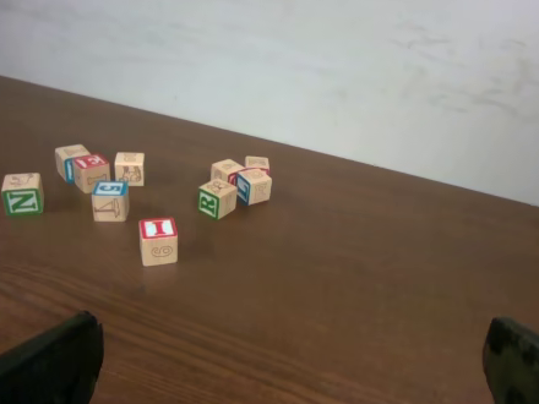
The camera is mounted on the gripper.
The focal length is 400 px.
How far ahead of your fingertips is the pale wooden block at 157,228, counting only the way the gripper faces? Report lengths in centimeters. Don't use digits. Twenty-three centimetres
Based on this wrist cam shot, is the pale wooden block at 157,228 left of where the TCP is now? Yes
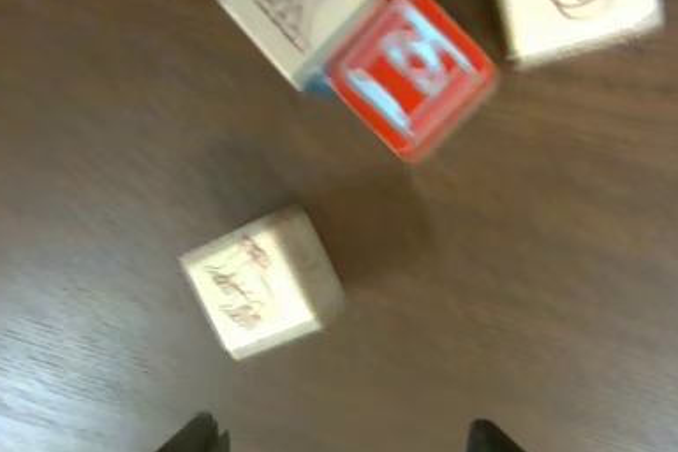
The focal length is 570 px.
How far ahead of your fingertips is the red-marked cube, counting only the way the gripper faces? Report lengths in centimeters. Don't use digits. Six centimetres
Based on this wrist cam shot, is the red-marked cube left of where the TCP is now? No
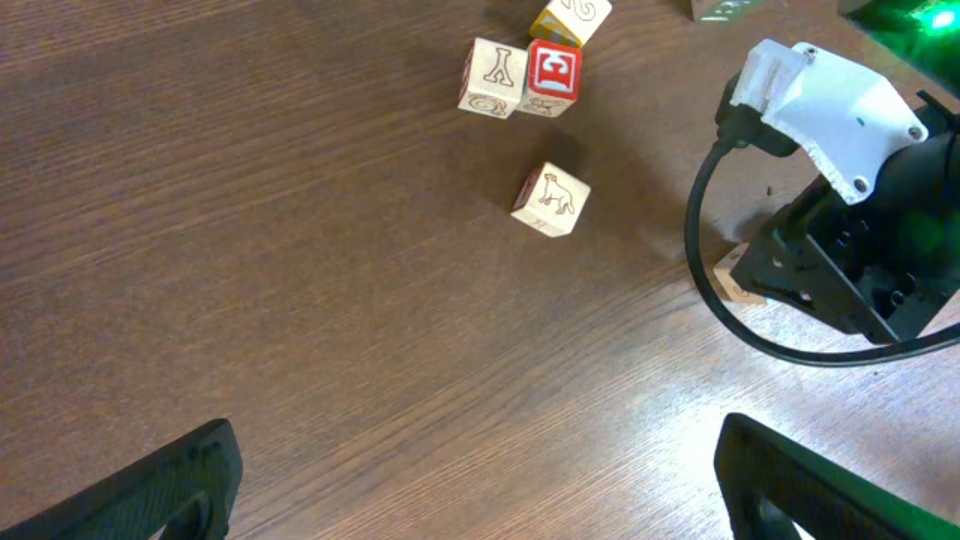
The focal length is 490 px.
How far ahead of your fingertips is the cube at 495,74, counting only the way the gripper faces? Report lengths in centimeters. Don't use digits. Twenty-one centimetres
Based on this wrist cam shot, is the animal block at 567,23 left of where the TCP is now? No
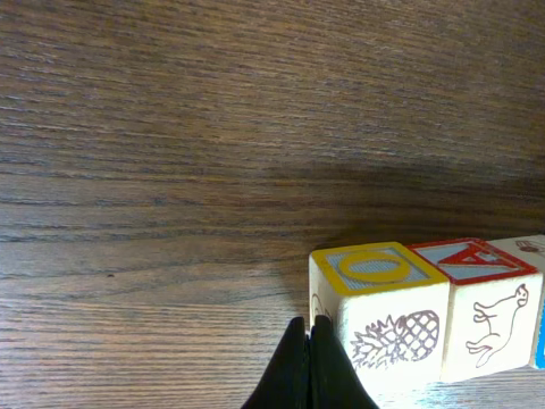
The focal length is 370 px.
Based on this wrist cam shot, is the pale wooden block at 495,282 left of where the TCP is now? No
